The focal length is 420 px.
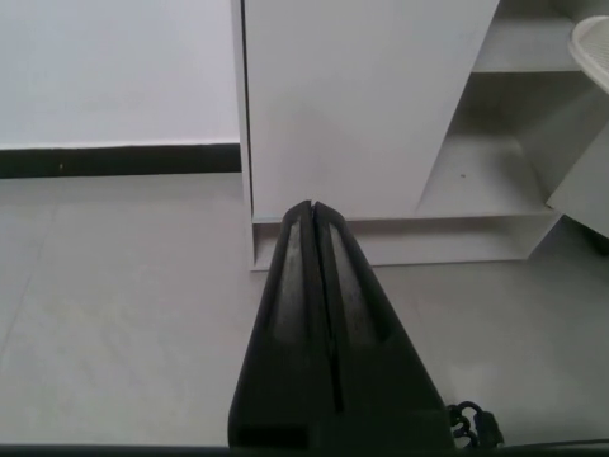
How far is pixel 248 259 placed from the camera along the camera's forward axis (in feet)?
2.064

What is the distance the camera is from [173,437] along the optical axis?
1.626ft

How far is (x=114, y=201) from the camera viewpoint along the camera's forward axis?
0.710 meters

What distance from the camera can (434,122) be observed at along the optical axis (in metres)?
0.467

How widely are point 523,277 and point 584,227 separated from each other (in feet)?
0.577

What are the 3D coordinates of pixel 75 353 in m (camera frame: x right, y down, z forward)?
(-0.318, 0.173, 0.545)

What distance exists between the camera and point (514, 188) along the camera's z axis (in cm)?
62.1

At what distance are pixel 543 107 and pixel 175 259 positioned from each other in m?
0.595

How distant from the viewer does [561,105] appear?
0.573m

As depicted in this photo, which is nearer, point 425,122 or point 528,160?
point 425,122

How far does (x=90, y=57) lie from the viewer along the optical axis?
59.6 cm

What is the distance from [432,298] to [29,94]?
27.88 inches

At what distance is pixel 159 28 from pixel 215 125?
0.173 meters

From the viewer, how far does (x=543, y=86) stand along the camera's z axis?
61.1cm

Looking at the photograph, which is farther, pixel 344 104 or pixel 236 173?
pixel 236 173

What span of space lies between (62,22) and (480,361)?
2.491 feet

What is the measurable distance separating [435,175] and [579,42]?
306 mm

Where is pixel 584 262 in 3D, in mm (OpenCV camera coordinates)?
(470, 57, 718)

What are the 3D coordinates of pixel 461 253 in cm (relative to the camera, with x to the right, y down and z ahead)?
(25.7, 4.1, 69.7)

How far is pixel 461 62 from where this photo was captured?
0.416 meters

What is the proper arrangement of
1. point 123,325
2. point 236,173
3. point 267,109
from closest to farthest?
point 267,109
point 123,325
point 236,173

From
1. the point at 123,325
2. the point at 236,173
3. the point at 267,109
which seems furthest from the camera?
the point at 236,173
